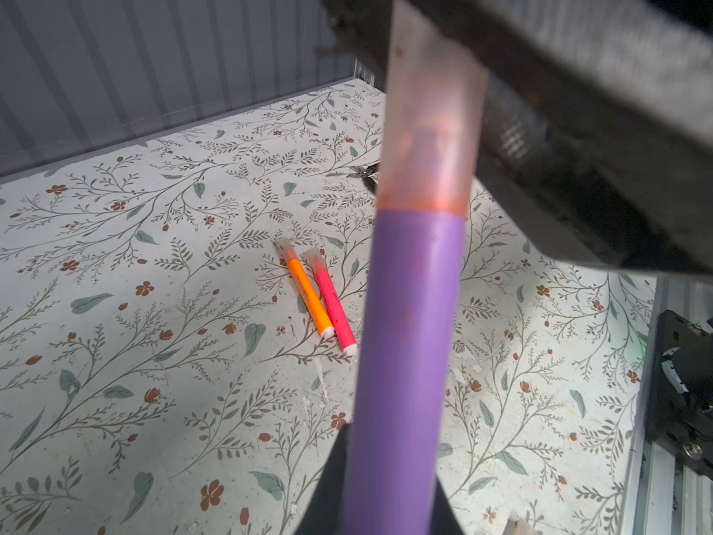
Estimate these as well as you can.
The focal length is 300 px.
Does the spot at column 112, row 413 fall at a range of less than 500 mm from the camera?
A. Yes
B. No
=> A. Yes
What's the camera depth reading for the spot at column 215, row 51?
A. 3382 mm
B. 1807 mm
C. 965 mm
D. 515 mm
=> D. 515 mm
Depth of the spot at column 228, row 193 from the viewer?
A. 855 mm
B. 429 mm
=> B. 429 mm
closest to cam between the spot at column 113, row 374 and the spot at column 91, row 74?
A. the spot at column 113, row 374
B. the spot at column 91, row 74
=> A. the spot at column 113, row 374
